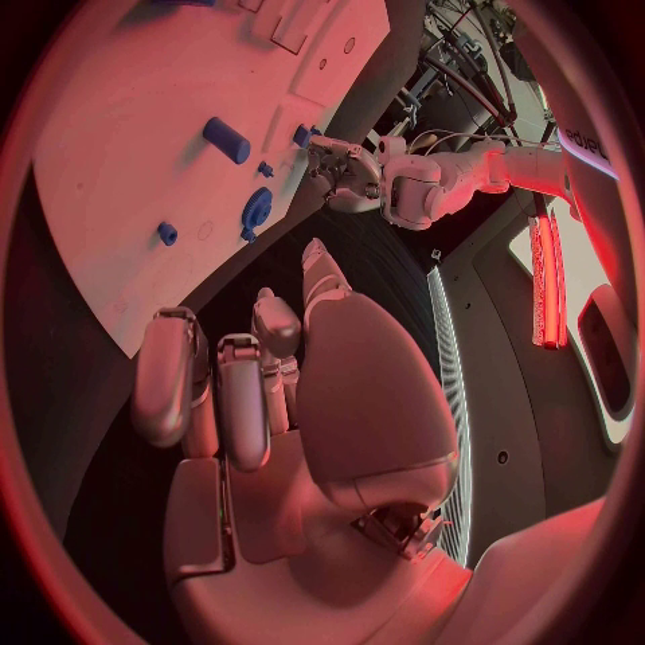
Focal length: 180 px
Operator: the depth at the surface at (444,355)?
Robot: 1647 millimeters from the camera.
Operator: Checking: how far is the blue cylinder seen at (225,139) from my camera right now?
Robot: The blue cylinder seen at (225,139) sits about 91 millimeters away.
Operator: How far is it from the surface at (440,264) over to the blue cylinder seen at (225,139)?
Robot: About 3271 millimeters, straight-line.
Operator: Taking 260 millimeters as the threshold, is the surface at (219,163) beyond it from the camera?
Robot: no
Operator: What depth does the camera see the surface at (172,265) at?
Robot: Depth: 160 millimeters.
Operator: Which object lies further away from the lens, the surface at (399,260) or the surface at (414,242)?
Robot: Farther: the surface at (414,242)
